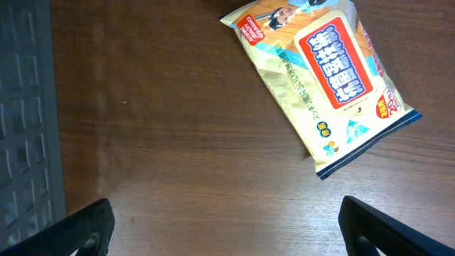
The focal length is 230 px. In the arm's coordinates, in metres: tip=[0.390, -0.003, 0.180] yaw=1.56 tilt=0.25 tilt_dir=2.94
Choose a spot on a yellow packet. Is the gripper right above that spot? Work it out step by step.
Yellow packet: pixel (303, 38)
Going straight down, the gripper lands at: (220, 124)
Error right in the image ≈ 0.084 m
Error up in the image ≈ 0.095 m
Image right, in the arm's axes = (cos(yaw), sin(yaw)) = (cos(1.56), sin(1.56)) = (0.011, 1.000)
Image up, in the arm's axes = (-sin(yaw), cos(yaw)) = (-1.000, 0.011)
Move = error right * image right + error up * image up = 0.084 * (0.011, 1.000) + 0.095 * (-1.000, 0.011) = (-0.094, 0.085) m
Goal = tip + move = (0.390, -0.003) + (-0.094, 0.085) = (0.296, 0.082) m
Distance to move = sqrt((-0.094)^2 + 0.085^2) = 0.127 m
Lined up (within 0.02 m)? 0.127 >= 0.02, so no
